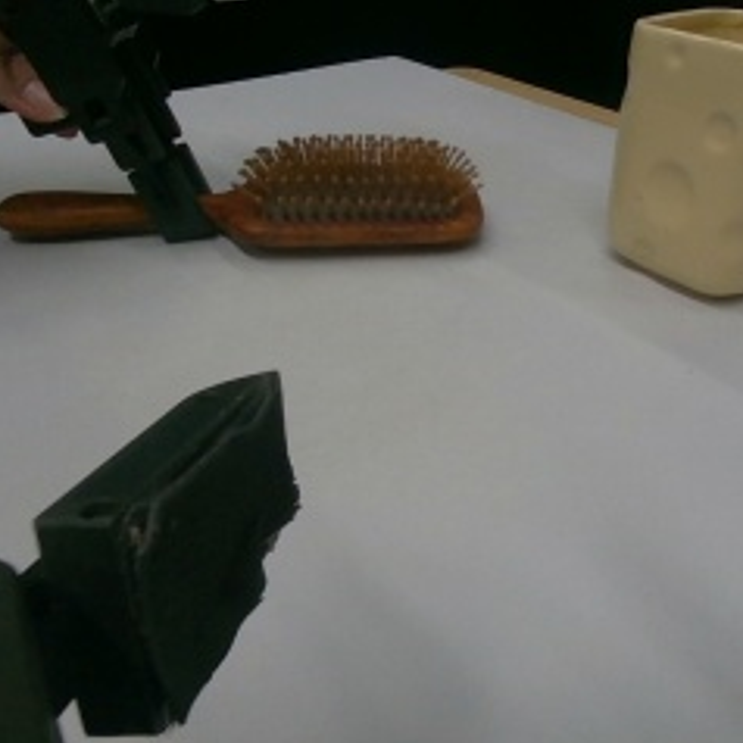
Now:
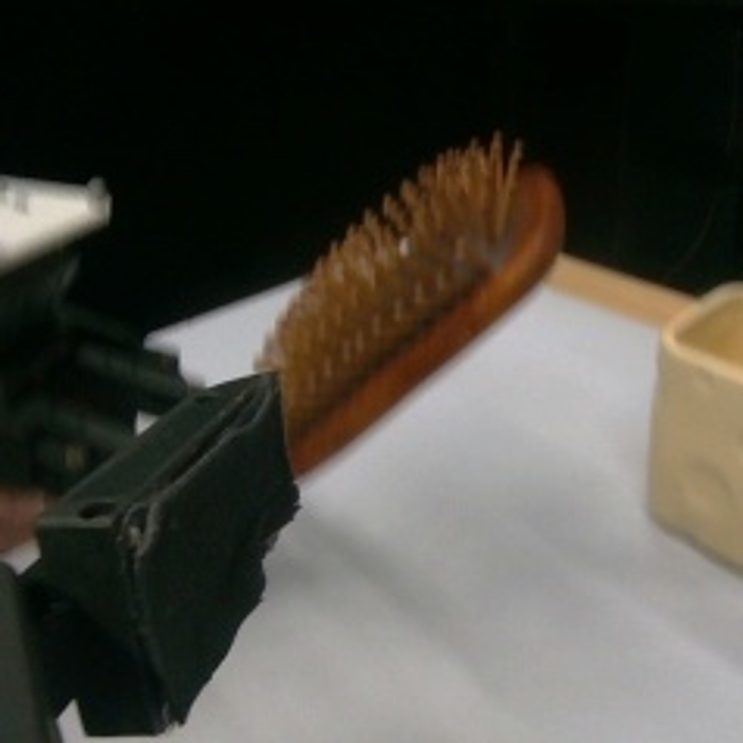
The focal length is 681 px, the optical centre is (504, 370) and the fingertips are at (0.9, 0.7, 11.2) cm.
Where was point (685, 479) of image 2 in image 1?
[646, 188]
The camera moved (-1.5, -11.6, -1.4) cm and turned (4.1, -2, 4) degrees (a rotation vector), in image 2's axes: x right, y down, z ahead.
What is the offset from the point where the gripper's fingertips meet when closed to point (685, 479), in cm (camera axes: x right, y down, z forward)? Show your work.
Same point in image 1: (646, 188)
Lens distortion: small
Without the rotation = (646, 188) rotated by (-4.1, 2, -4) degrees = (657, 228)
Parallax in y = 228 - 479 = -251 px
Pixels from centre = 228 - 370 = -142 px
Depth = (focal length * move down - pixels from centre * move ahead) / parallax = (681 * (-11.6) - (-142) * (-1.4)) / (-251) = (-7899.6 - 198.8) / (-251) = -8098.4 / (-251) = 32.3 cm
Right of the camera = (x - centre x) * depth / focal length = (685 - 504) * 32.3 / 681 = 8.6 cm
Down from the camera = (y - centre y) * depth / focal length = (479 - 370) * 32.3 / 681 = 5.2 cm
From the fingertips = (right, down, depth) - fingertips = (8.6, 5.2, 32.3) - (0.9, 0.7, 11.2) = (7.7, 4.5, 21.1) cm
Between the fingers? no
